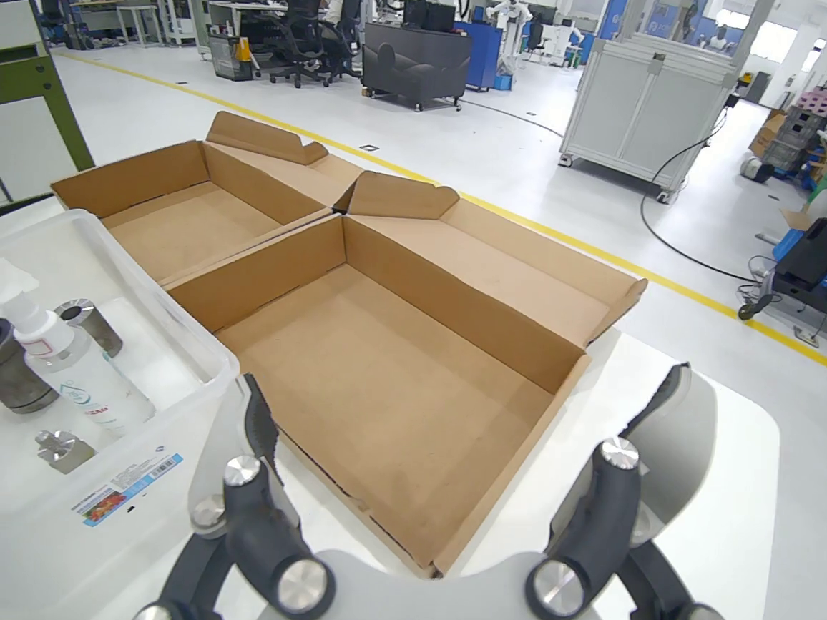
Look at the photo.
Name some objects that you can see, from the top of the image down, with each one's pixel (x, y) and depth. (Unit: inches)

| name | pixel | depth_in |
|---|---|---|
| blue cabinet | [486, 38] | 143.9 |
| black office chair | [535, 42] | 222.7 |
| open cardboard box | [179, 210] | 19.4 |
| small metal part | [81, 312] | 11.4 |
| open cardboard box | [413, 345] | 14.7 |
| small metal part | [619, 452] | 3.3 |
| small metal part | [240, 470] | 3.2 |
| small metal part | [209, 511] | 3.1 |
| small metal part | [303, 584] | 2.2 |
| small metal part | [556, 586] | 2.2 |

